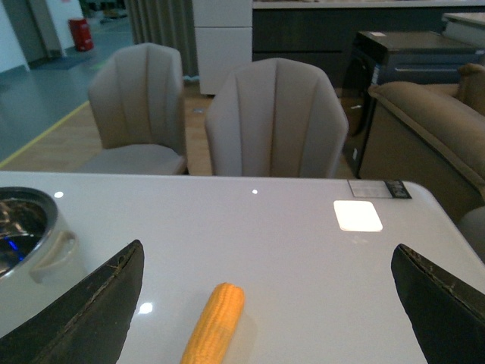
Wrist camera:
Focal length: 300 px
Q: Imagine arms parked at each side of the frame. Which arm, right or left, would need to stretch more to reach the pot at (41, 265)?
(A) right (B) left
A: (A)
Q: Suppose a robot drags the pot at (41, 265) a little to the left. Relative to the image, is that away from the centre or toward the centre?
(A) toward the centre (B) away from the centre
A: (B)
Q: Suppose a hand presses on the camera-view left side of the corn and shoves it sideways; will the corn go toward the gripper or away from the gripper?
(A) toward the gripper (B) away from the gripper
A: (A)
